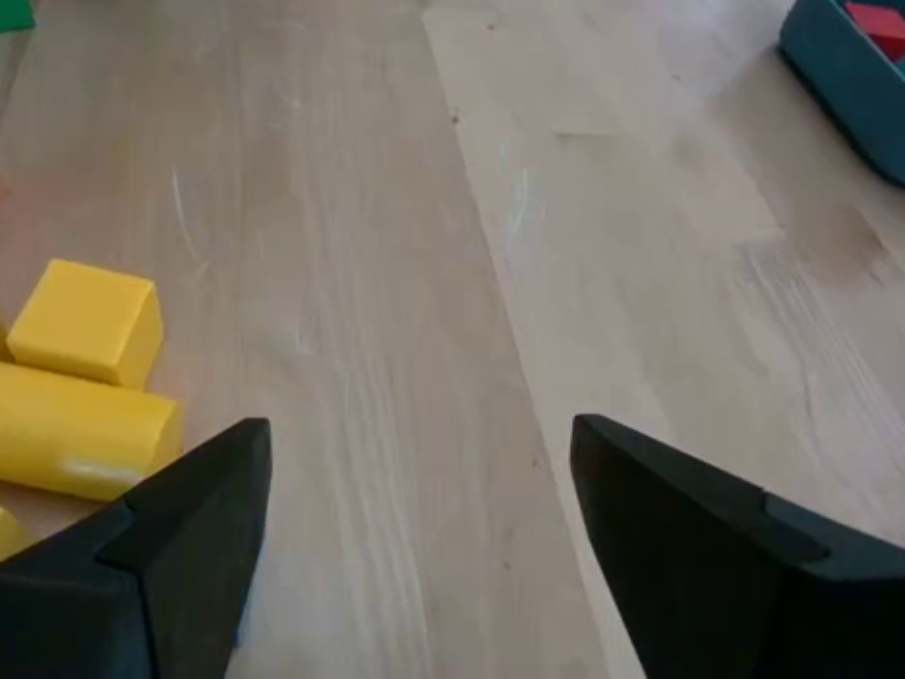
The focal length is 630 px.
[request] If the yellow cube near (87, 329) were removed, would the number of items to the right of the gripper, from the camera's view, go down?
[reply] no
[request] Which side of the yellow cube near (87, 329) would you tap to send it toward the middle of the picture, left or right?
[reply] left
